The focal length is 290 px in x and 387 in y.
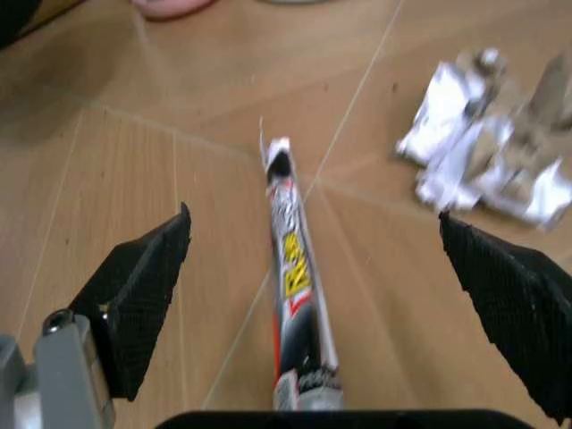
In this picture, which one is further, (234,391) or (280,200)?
(280,200)

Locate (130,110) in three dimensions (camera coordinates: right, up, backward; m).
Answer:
(-0.225, 0.118, -0.421)

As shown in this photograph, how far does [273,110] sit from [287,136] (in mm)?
47

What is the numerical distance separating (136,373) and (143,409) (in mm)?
160

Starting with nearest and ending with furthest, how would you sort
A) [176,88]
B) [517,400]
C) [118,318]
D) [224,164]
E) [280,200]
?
1. [118,318]
2. [517,400]
3. [280,200]
4. [224,164]
5. [176,88]

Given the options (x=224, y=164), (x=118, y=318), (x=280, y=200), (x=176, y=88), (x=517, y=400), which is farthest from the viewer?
(x=176, y=88)

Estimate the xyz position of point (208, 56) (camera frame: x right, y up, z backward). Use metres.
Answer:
(-0.123, 0.197, -0.471)

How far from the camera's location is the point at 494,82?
26.6cm

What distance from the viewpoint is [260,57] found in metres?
0.44

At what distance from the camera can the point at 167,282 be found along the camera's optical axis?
10.1 cm

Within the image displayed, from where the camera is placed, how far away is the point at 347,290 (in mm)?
231

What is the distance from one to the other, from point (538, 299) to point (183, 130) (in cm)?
37.4

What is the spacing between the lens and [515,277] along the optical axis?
8.1 cm

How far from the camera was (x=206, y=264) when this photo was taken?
0.26m

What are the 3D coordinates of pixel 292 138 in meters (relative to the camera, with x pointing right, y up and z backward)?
(0.011, 0.068, -0.336)

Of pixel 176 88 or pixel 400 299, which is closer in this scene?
pixel 400 299

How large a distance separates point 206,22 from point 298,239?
457 millimetres

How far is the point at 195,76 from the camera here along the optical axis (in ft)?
1.46

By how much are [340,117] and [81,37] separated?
59.2 cm

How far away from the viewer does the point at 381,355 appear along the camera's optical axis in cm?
20.3

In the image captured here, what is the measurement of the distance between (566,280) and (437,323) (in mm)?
146

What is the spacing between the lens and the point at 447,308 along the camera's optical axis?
212 millimetres
